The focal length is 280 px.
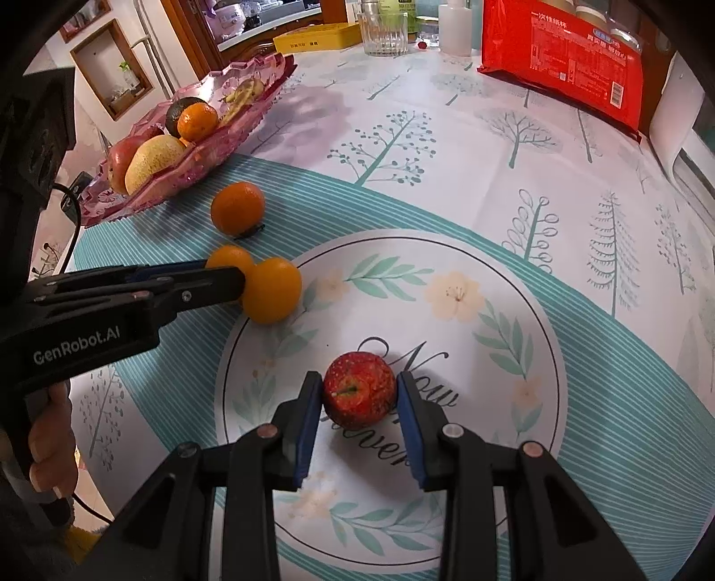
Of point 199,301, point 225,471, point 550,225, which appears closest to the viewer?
point 225,471

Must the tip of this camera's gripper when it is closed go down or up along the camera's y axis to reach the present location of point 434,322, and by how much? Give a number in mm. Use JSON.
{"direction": "up", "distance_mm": 28}

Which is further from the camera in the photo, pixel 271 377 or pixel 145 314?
pixel 271 377

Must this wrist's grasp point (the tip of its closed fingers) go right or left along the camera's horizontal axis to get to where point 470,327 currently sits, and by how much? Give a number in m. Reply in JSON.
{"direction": "right", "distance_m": 0.060}

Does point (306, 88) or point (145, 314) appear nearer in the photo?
point (145, 314)

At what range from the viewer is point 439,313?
0.474 ft

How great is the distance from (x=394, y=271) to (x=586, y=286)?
0.134m

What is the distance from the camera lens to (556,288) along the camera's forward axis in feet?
0.460

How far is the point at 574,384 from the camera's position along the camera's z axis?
11.8 cm

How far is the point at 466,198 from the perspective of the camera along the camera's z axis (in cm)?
17.1

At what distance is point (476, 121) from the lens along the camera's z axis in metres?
0.207

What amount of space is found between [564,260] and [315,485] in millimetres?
206

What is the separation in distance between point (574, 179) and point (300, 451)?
11.24 inches

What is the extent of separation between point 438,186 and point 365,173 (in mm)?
56

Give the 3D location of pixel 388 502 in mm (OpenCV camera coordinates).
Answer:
(15, 98, 112)

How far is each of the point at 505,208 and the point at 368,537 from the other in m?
0.223

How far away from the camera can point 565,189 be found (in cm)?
16.7

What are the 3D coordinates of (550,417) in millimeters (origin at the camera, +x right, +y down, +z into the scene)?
(106, 60, 115)

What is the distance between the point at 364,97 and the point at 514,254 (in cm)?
24.1

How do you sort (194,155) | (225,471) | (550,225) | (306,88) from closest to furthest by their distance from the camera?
(225,471) → (194,155) → (550,225) → (306,88)

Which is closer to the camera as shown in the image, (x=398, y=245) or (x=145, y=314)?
(x=145, y=314)

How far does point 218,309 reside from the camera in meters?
0.163

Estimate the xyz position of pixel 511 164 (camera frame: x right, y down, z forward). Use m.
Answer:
(0.128, -0.120, 0.181)

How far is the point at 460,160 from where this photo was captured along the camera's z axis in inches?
7.35

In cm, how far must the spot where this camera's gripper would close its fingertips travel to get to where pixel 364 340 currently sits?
2.5

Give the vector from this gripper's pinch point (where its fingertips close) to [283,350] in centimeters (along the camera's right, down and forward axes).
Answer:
(-4.3, -1.3, 1.8)

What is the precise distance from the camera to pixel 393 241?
165mm
